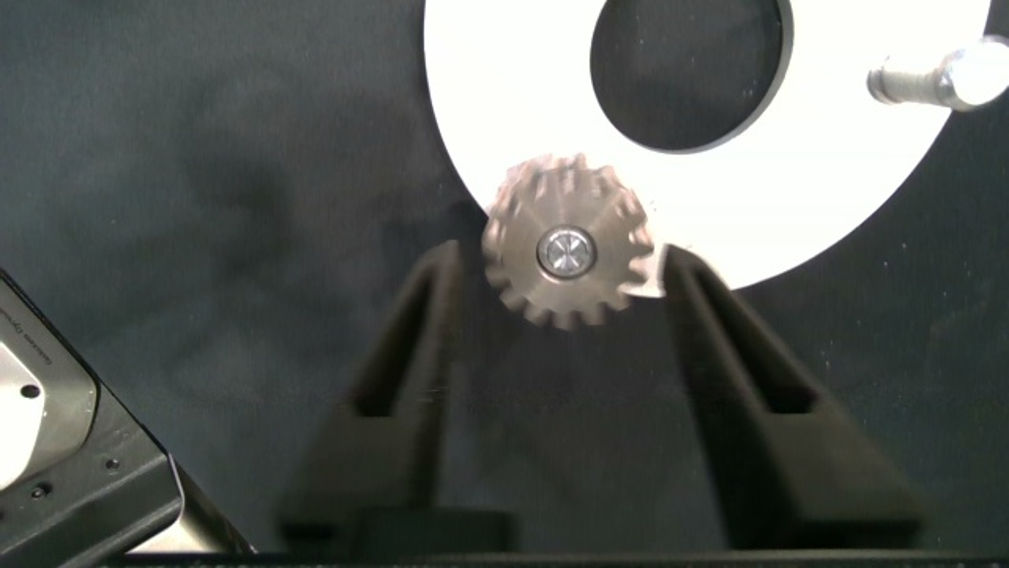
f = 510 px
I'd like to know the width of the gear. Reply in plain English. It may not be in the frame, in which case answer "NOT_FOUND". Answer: I'd estimate 4.0 cm.
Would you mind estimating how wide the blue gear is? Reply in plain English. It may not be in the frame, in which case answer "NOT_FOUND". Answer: NOT_FOUND
